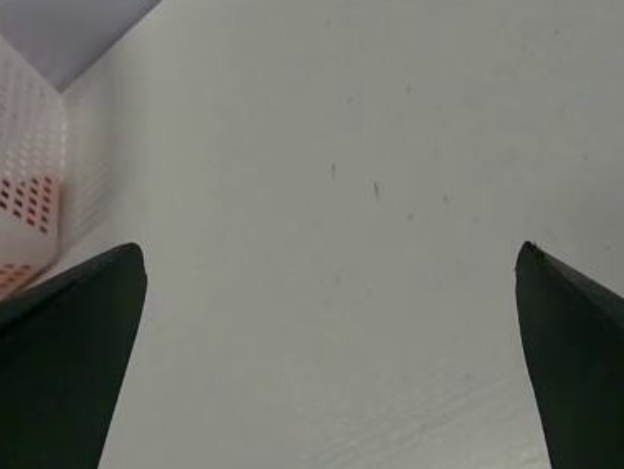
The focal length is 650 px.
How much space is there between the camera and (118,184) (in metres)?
0.521

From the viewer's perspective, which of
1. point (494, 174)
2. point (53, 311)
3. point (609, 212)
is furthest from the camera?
point (494, 174)

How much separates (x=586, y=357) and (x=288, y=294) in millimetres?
263

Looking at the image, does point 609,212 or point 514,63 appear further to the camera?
point 514,63

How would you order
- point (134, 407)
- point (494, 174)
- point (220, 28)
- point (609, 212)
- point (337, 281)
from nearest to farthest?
1. point (609, 212)
2. point (494, 174)
3. point (337, 281)
4. point (134, 407)
5. point (220, 28)

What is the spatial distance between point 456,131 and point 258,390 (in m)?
0.170

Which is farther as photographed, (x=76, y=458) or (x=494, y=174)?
(x=494, y=174)

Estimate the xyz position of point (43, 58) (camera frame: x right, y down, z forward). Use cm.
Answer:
(-25.7, -16.9, 62.5)

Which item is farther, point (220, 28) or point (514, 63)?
point (220, 28)

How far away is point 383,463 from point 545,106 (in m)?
0.178

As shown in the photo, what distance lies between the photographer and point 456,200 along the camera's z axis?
0.311m

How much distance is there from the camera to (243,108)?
17.77 inches

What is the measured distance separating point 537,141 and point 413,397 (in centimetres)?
12.9

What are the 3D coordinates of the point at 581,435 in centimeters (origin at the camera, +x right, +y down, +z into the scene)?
(4.5, 3.3, 10.7)

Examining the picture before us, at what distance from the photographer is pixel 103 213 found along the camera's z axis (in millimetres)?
520

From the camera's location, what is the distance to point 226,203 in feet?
1.391

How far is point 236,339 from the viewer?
375 millimetres

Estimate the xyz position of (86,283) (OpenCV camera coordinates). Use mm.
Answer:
(-41, 9, 123)

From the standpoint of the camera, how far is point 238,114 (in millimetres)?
453

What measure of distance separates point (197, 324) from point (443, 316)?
0.548ft

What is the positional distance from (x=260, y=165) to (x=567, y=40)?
0.659 ft

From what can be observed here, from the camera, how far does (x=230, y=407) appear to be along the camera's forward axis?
0.359 metres

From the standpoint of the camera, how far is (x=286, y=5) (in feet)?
1.519
